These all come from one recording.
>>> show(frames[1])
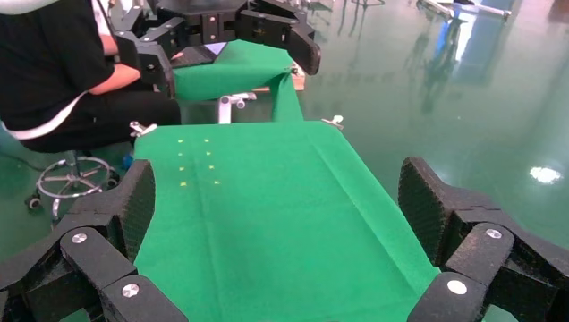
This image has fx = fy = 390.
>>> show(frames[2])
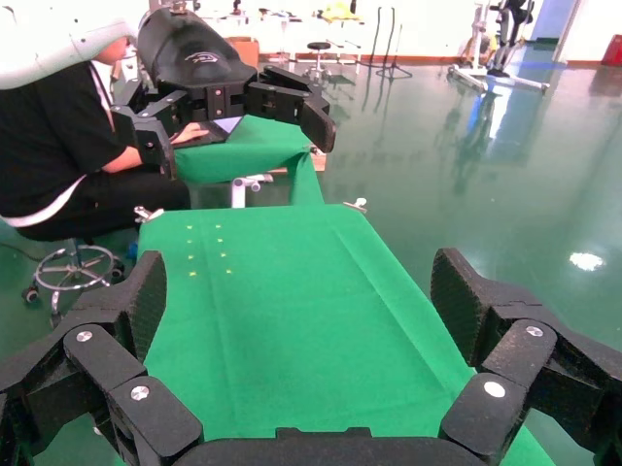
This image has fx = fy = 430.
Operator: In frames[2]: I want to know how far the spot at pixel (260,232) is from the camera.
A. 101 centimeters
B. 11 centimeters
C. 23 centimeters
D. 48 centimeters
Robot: A.
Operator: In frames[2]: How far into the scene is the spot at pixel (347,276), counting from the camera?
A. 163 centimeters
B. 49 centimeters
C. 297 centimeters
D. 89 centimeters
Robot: D.
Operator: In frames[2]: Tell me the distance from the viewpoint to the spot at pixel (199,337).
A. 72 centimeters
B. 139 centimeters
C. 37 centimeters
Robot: A.
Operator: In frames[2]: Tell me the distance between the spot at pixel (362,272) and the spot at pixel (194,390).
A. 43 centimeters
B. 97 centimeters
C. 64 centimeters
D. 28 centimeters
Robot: A.
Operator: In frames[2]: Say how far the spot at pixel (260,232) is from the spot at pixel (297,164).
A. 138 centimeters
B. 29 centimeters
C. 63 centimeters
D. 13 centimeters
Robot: C.
